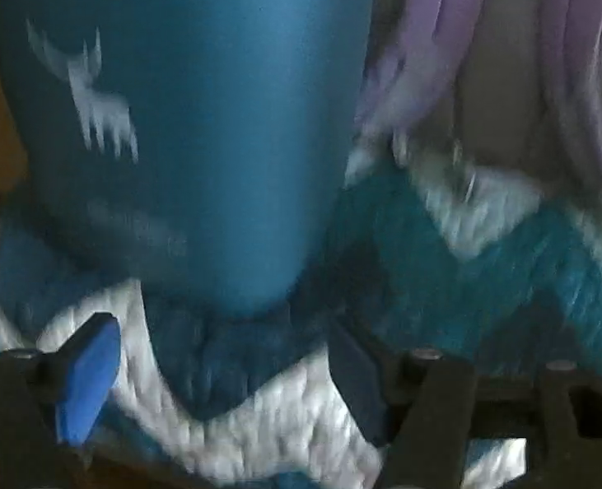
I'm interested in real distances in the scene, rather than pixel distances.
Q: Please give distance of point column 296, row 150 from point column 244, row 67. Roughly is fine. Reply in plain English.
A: Around 73 mm, point to point.
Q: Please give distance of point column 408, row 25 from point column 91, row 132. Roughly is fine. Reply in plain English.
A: Around 278 mm, point to point.
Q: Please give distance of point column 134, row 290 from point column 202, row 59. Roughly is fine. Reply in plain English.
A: Around 224 mm, point to point.
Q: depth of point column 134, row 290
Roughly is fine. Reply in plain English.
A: Point column 134, row 290 sits about 429 mm away.
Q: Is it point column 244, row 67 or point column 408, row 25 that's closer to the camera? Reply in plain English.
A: That would be point column 244, row 67.
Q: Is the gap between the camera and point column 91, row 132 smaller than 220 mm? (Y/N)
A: N
